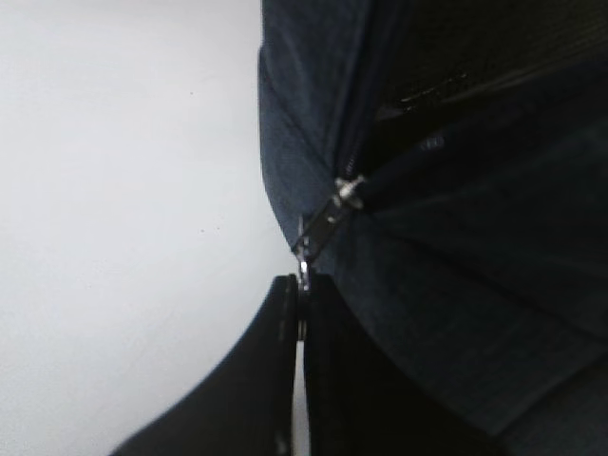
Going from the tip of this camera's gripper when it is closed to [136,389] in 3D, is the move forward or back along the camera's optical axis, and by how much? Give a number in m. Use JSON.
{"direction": "forward", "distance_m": 0.042}

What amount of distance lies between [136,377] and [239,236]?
67 mm

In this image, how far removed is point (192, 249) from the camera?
195 millimetres

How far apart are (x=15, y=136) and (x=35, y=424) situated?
0.464 ft

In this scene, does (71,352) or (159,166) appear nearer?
(71,352)

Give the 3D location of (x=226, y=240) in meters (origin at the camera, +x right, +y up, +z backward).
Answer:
(-0.034, -0.013, -0.198)

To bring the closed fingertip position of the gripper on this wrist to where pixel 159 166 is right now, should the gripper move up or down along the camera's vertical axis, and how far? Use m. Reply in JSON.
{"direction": "up", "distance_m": 0.046}

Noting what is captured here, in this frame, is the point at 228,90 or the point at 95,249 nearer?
the point at 95,249

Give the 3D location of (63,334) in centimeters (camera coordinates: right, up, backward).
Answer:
(-9.0, -4.6, -17.4)

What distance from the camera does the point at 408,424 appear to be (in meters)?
0.062

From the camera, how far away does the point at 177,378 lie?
165 millimetres

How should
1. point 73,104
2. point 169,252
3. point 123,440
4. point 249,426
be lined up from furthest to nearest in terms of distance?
1. point 73,104
2. point 169,252
3. point 123,440
4. point 249,426

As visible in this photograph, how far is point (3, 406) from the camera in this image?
16.0 cm

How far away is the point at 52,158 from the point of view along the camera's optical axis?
0.223m

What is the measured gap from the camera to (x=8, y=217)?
0.669 feet

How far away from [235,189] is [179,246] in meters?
0.037

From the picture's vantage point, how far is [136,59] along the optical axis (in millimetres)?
267

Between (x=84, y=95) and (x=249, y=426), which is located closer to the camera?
(x=249, y=426)

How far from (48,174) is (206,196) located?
75mm

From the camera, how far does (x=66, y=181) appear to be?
8.47 inches

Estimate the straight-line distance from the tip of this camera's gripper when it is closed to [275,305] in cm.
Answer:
2.3

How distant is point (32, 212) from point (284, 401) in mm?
182

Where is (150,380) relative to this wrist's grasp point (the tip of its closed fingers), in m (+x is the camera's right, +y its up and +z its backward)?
(-0.053, -0.034, -0.044)

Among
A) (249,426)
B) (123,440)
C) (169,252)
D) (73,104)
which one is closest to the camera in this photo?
(249,426)

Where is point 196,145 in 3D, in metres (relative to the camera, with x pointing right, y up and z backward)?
(-0.054, 0.032, -0.229)

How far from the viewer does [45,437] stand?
15.4cm

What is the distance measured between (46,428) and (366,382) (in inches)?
5.29
